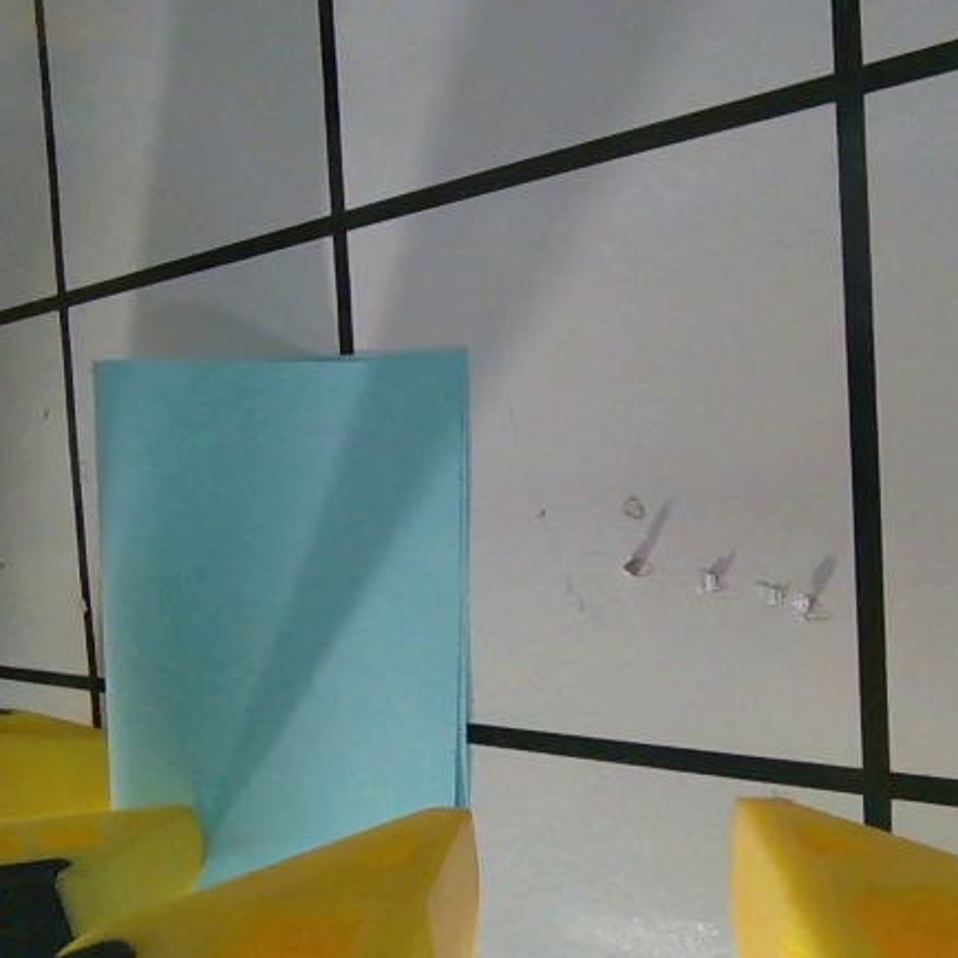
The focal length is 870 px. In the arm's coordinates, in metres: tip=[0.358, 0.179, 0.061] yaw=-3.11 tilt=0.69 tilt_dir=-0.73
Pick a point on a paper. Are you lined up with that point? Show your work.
Paper: pixel (283, 497)
Where the gripper would land if lowered straight down: (759, 743)
Error right in the picture ≈ -0.104 m
Error up in the picture ≈ 0.041 m
Picture right, in the arm's axes = (cos(yaw), sin(yaw)) = (cos(-3.11), sin(-3.11)) = (-1.000, -0.032)
Picture up, in the arm's axes = (-sin(yaw), cos(yaw)) = (0.032, -1.000)
Move = error right × picture right + error up × picture up = -0.104 × (-1.000, -0.032) + 0.041 × (0.032, -1.000) = (0.105, -0.038) m
Goal = tip + move = (0.358, 0.179) + (0.105, -0.038) = (0.463, 0.141) m
Length of the move = √(0.105² + (-0.038)²) = 0.112 m
Lined up (within 0.02 m)? 0.112 ≥ 0.02, so no
